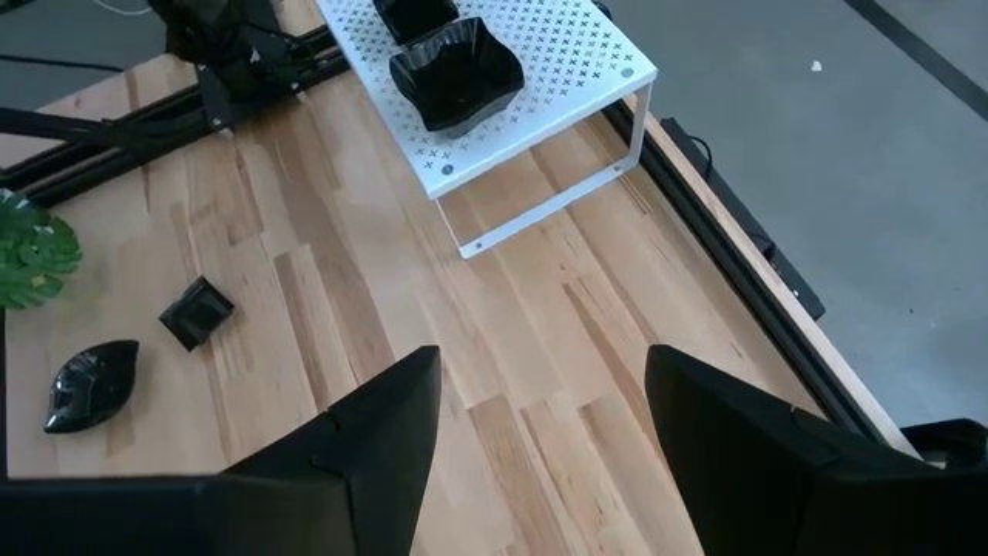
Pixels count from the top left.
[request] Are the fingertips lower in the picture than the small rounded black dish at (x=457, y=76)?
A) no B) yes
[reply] B)
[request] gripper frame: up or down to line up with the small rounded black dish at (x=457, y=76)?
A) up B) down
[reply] A)
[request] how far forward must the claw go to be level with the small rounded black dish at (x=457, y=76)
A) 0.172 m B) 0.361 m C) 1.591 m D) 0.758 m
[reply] B)
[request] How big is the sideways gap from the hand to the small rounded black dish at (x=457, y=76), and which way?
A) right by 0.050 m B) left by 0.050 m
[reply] B)
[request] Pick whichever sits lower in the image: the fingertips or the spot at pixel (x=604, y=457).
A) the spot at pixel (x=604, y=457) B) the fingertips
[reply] A)
